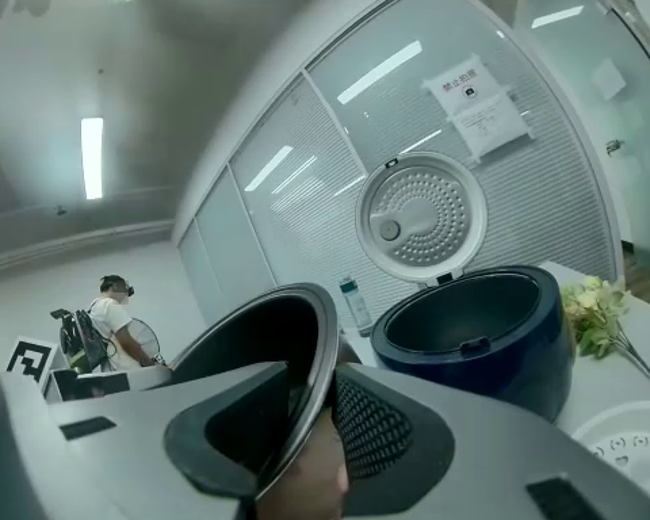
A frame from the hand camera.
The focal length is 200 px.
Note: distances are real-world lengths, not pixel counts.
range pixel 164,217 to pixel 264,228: 2.5 m
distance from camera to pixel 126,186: 2.2 m
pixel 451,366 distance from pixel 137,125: 3.4 m
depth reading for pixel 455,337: 0.3 m
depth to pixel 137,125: 1.7 m
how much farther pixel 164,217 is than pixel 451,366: 2.7 m
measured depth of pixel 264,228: 1.7 m
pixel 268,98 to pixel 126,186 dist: 2.7 m
